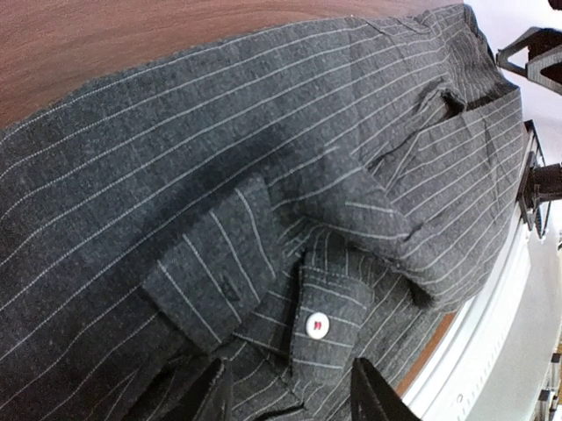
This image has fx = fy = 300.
Question: I want to know how far the white button at (x=315, y=325) is from the camera.
[1] 0.022 m
[2] 0.040 m
[3] 0.133 m
[4] 0.073 m
Answer: 3

Question: I want to know how far the spot at (x=520, y=378) is from the camera.
[1] 0.330 m
[2] 0.173 m
[3] 0.632 m
Answer: 1

Question: I want to know how far the spot at (x=140, y=90) is from the camera.
[1] 0.071 m
[2] 0.156 m
[3] 0.105 m
Answer: 3

Question: I want to know how far the spot at (x=241, y=112) is from the camera.
[1] 0.198 m
[2] 0.134 m
Answer: 2

Question: I want to know how far the spot at (x=462, y=370) is from the camera.
[1] 0.231 m
[2] 0.411 m
Answer: 1

Question: I want to know how far the spot at (x=46, y=189) is from the camera.
[1] 0.079 m
[2] 0.159 m
Answer: 1

Question: Work out which of the spot at (x=217, y=144) and the spot at (x=110, y=198) is closer to the camera.
[1] the spot at (x=110, y=198)
[2] the spot at (x=217, y=144)
Answer: 1

